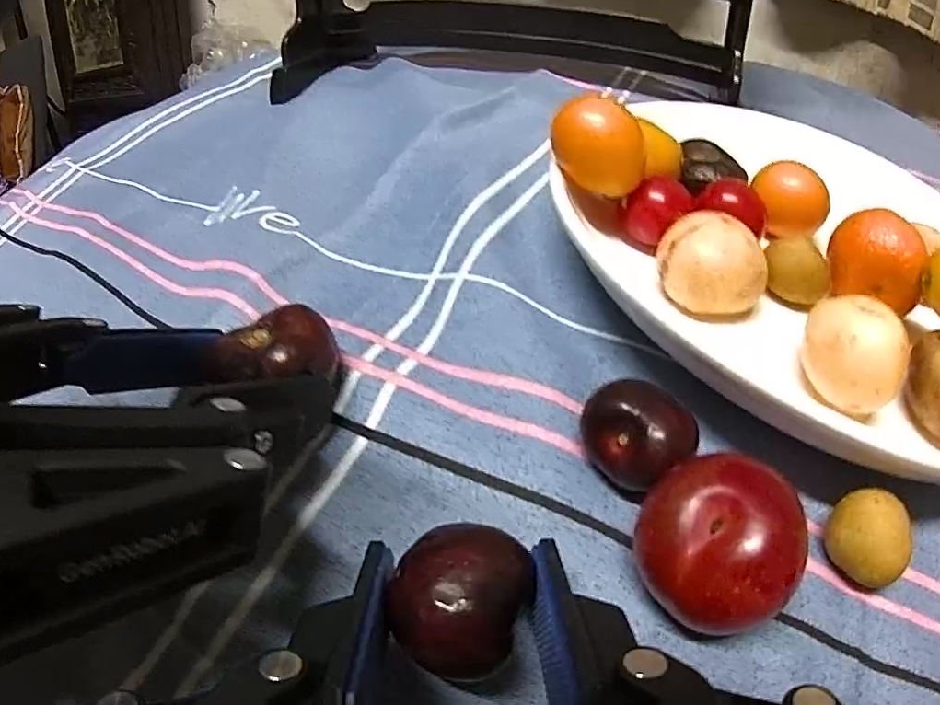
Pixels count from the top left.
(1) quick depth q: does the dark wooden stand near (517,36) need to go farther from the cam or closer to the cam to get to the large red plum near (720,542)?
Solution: closer
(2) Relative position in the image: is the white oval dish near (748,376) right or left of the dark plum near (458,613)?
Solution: right
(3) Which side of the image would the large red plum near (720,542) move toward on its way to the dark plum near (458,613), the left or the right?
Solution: left
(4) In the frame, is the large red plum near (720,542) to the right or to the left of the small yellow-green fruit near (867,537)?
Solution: left
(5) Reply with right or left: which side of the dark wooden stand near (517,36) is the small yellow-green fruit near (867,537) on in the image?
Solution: right
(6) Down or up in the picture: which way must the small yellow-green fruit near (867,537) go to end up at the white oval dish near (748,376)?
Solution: up
